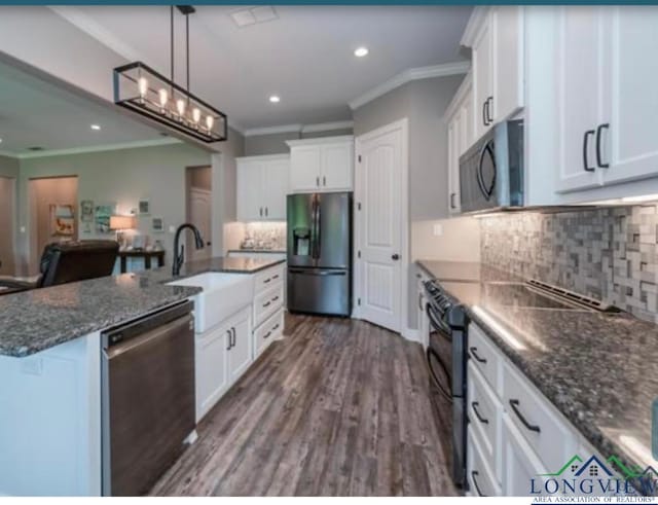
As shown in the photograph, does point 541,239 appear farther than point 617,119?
Yes

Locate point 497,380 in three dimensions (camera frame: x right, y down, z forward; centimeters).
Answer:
(57, 43, 105)

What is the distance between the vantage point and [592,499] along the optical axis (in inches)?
24.9

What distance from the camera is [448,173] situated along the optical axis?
3.32 meters

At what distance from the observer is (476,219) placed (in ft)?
11.0

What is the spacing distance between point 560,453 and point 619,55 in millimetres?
1069

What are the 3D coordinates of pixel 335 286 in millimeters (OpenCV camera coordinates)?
(93, 471, 4352)

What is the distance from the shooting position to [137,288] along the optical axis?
5.78 feet

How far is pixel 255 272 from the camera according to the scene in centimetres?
268

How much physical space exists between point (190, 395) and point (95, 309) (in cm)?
71

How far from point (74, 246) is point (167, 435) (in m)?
2.44

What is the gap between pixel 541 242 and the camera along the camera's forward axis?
6.49ft

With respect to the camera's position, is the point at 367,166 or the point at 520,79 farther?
the point at 367,166

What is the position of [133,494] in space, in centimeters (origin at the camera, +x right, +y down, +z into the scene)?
(-83, 102, 133)

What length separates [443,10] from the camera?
2.43m

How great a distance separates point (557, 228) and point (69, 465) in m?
2.54

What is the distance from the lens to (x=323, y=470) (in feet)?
5.25

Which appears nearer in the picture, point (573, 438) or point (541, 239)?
point (573, 438)

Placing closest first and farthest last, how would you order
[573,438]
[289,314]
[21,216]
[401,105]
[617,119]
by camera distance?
[573,438] → [617,119] → [401,105] → [289,314] → [21,216]

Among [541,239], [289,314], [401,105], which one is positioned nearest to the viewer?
[541,239]

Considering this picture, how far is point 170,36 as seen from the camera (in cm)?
276

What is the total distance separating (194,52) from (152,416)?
316 cm

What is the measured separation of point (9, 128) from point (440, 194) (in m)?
6.67
